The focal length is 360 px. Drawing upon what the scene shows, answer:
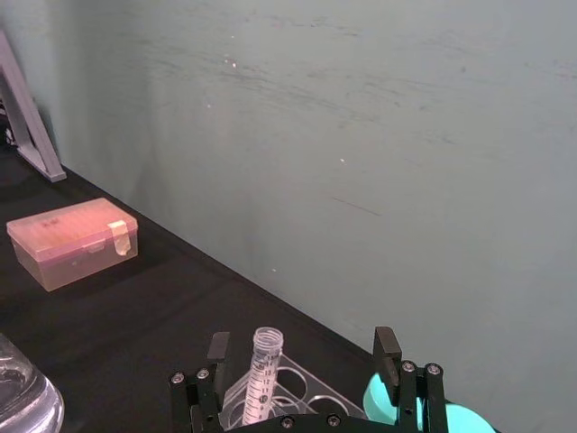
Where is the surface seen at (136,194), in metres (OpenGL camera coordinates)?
(-0.518, 0.079, -1.217)

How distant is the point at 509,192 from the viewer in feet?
1.81

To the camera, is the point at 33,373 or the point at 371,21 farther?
the point at 371,21

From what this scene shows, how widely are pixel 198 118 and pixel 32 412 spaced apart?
0.78 metres

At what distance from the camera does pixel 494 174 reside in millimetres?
556

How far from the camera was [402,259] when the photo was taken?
2.302 feet

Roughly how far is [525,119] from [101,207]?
0.60 meters

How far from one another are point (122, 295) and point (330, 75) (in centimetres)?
52.0

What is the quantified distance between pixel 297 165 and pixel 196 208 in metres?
0.40

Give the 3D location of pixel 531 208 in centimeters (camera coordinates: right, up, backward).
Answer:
(37.5, 1.3, -54.0)

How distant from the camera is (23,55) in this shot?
1.38 m

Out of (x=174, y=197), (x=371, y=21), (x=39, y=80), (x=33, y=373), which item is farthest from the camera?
(x=39, y=80)

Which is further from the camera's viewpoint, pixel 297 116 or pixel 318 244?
pixel 318 244

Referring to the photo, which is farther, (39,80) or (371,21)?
(39,80)

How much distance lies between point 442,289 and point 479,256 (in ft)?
0.33

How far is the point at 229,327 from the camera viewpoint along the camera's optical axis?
386 millimetres

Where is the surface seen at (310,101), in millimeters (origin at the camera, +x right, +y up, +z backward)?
(47, 232, -711)

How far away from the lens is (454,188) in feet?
1.97

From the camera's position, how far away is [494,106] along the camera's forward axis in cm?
52.7

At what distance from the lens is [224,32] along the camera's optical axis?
78.1cm

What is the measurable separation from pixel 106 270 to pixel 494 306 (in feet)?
2.05

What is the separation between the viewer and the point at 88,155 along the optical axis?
1335mm

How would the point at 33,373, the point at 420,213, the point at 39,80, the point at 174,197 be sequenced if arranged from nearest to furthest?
the point at 33,373 → the point at 420,213 → the point at 174,197 → the point at 39,80
